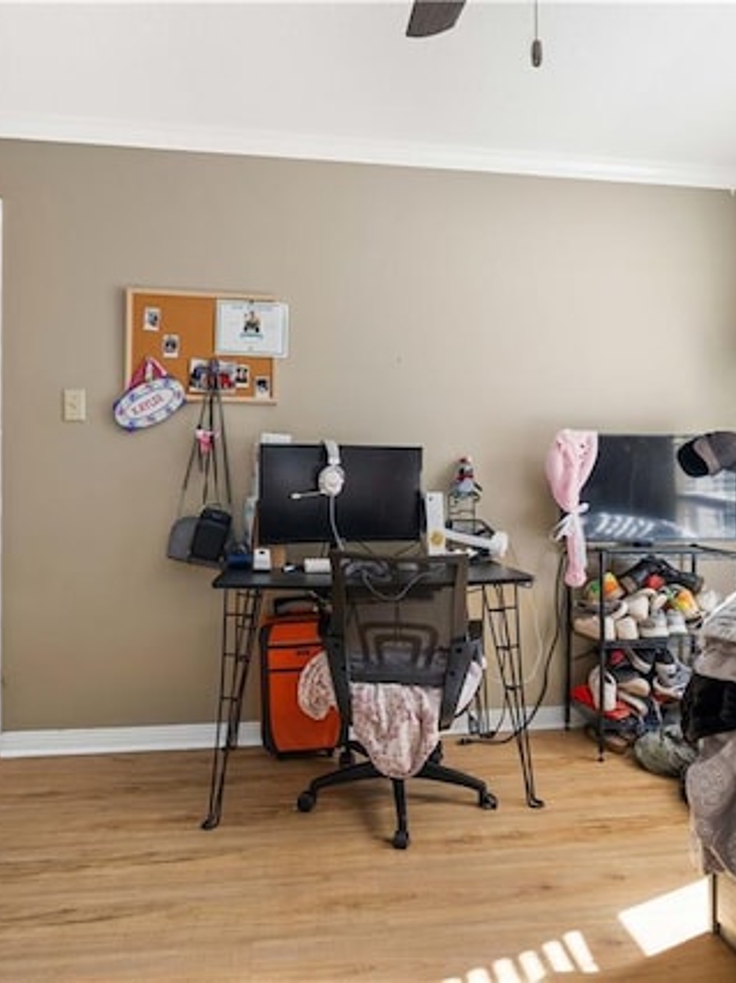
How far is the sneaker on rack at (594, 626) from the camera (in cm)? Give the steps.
Opposite edges: (572, 626), (616, 629)
True size ≈ 17.9 cm
Size in pixels = √((616 - 572)² + (629 - 626)²) = 44 px
Focal length ≈ 670 px
Depth = focal length · true size / size in pixels = 670 · 17.9 / 44 = 272.6 cm
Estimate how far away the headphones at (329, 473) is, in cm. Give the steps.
Opposite edges: (337, 442), (328, 497)
True size ≈ 20.9 cm
Size in pixels = √((337 - 328)² + (497 - 442)²) = 56 px
Depth = focal length · true size / size in pixels = 670 · 20.9 / 56 = 250.1 cm
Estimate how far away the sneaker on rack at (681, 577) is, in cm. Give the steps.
Opposite edges: (655, 567), (701, 589)
True size ≈ 21.9 cm
Size in pixels = √((701 - 655)² + (589 - 567)²) = 51 px
Depth = focal length · true size / size in pixels = 670 · 21.9 / 51 = 287.7 cm
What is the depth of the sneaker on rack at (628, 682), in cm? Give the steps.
Opposite edges: (610, 673), (652, 689)
True size ≈ 18.6 cm
Size in pixels = √((652 - 610)² + (689 - 673)²) = 45 px
Depth = focal length · true size / size in pixels = 670 · 18.6 / 45 = 276.9 cm
